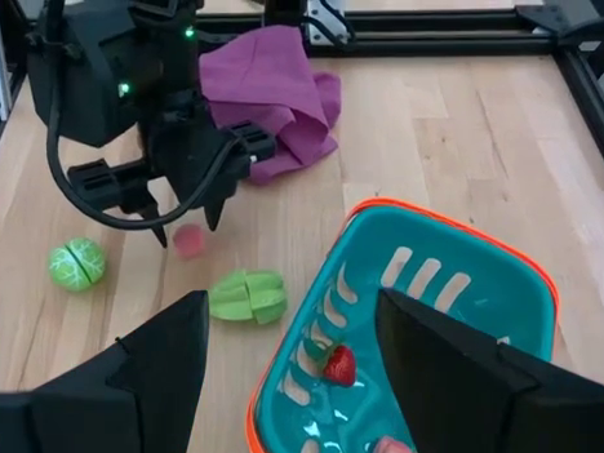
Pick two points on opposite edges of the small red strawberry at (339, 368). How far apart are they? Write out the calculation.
True span ≈ 3.1 cm
Opposite edges: (336, 383), (345, 346)
Span in pixels = sqrt((345 - 336)^2 + (383 - 346)^2) = 38 px
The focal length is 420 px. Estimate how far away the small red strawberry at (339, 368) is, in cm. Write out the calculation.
Distance = focal length * true span / span in pixels = 420 * 3.1 / 38 = 34.3 cm
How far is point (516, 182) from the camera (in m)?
0.462
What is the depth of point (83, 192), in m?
0.317
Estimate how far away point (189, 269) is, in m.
0.425
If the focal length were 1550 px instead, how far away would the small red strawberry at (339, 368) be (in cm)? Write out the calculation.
Distance = focal length * true span / span in pixels = 1550 * 3.1 / 38 = 126.4 cm
